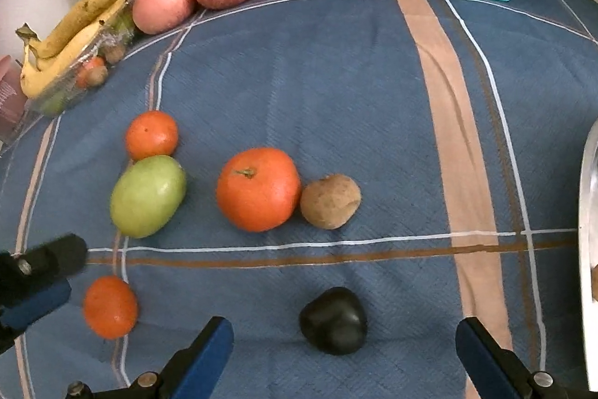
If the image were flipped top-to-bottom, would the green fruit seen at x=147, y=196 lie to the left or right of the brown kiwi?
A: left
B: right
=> A
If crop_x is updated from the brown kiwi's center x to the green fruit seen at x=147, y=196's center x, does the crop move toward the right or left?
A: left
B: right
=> A
